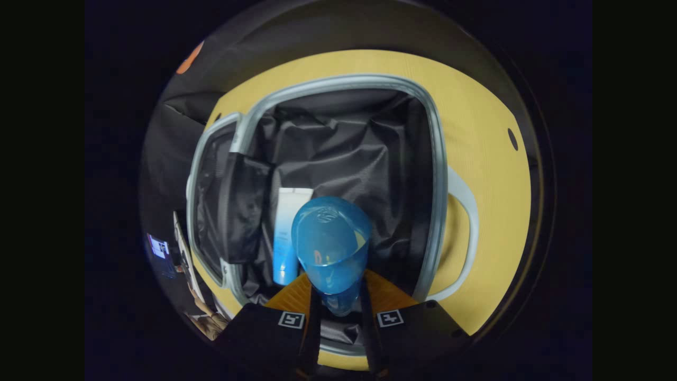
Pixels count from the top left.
Q1. Is the point at (383, 282) set back farther from the camera than the blue bottle seen at (331, 246)?
[A] Yes
[B] No
A1. A

Q2. Which one is closer to the lens, the point at (376, 302) or the point at (281, 323), in this image?
[A] the point at (281, 323)
[B] the point at (376, 302)
A2. A

Q3. Please report the distance between the lens and the point at (262, 319).
[A] 12.1 cm
[B] 3.1 cm
[C] 6.2 cm
A3. C

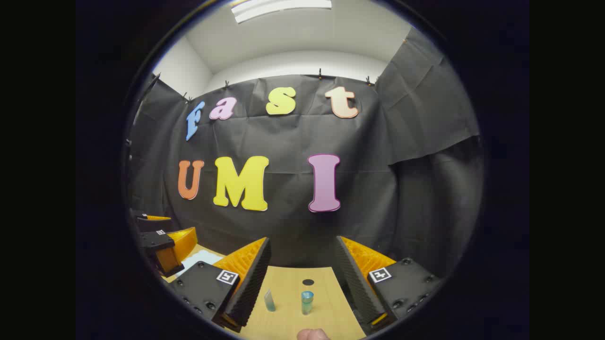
Q4. Please report the distance between the lens and the point at (228, 137).
[A] 310.2 cm
[B] 171.7 cm
[C] 95.0 cm
A4. C

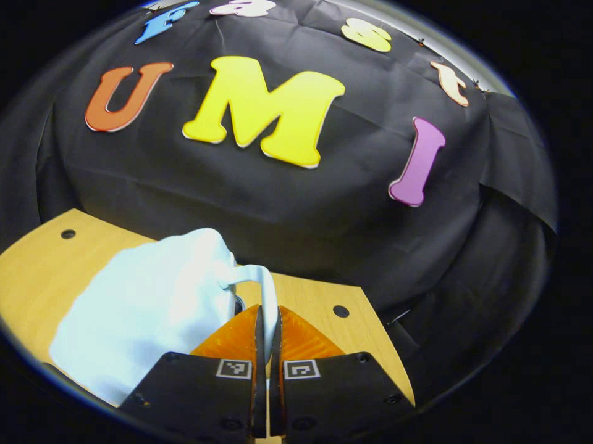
Q5. Please report the distance between the lens and the wooden table seen at (323, 308).
[A] 47.7 cm
[B] 80.0 cm
[C] 28.5 cm
[D] 17.0 cm
A5. A

